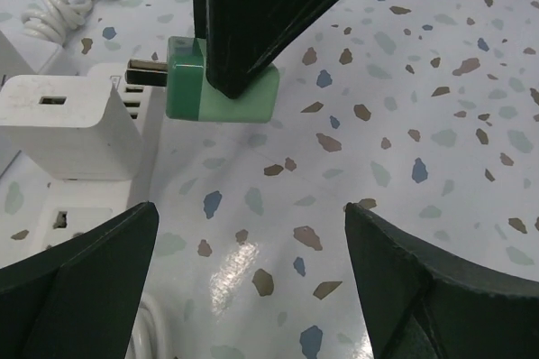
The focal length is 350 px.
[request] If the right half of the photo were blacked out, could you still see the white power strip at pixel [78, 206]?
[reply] Yes
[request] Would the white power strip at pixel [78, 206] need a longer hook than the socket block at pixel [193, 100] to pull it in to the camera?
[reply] Yes
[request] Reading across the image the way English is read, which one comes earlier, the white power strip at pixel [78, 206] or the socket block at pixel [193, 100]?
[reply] The white power strip
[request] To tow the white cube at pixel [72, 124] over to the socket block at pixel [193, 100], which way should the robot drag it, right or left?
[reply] Right
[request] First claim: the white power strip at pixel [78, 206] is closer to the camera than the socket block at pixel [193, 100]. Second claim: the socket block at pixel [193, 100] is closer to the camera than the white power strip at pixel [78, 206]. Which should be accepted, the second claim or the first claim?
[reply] The second claim
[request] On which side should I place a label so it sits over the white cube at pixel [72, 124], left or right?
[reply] Left
